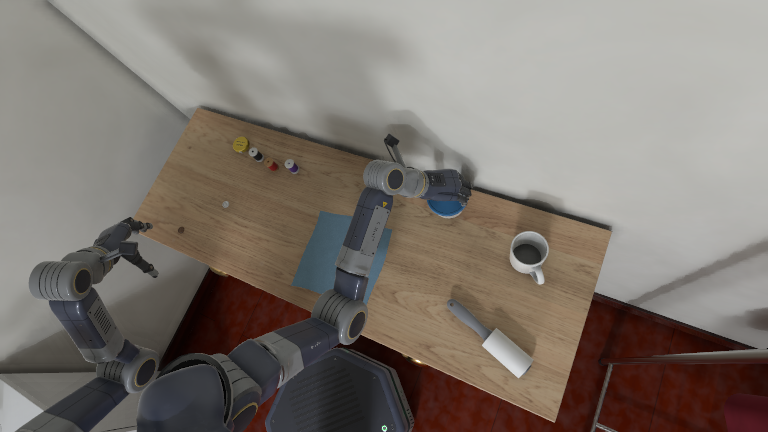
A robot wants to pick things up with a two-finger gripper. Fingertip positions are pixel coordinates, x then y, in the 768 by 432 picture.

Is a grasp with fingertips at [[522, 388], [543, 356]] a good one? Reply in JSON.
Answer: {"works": false, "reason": "slips"}

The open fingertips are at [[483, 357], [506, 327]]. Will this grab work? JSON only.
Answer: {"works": true}

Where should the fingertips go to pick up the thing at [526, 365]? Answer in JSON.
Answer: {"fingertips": [[475, 338], [514, 336]]}

